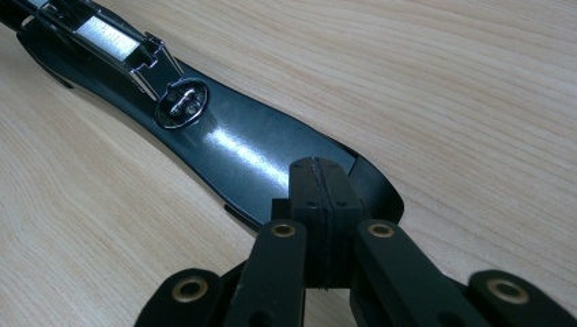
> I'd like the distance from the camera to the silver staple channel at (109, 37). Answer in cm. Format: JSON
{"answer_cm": 12.5}
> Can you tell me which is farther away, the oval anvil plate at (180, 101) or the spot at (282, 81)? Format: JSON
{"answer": "spot at (282, 81)"}
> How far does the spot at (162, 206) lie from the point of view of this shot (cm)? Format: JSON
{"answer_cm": 13.7}
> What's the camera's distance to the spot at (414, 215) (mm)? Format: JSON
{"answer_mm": 120}
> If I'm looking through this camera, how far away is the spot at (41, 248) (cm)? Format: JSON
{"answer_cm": 13.7}
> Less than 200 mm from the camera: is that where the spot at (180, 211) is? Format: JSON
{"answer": true}
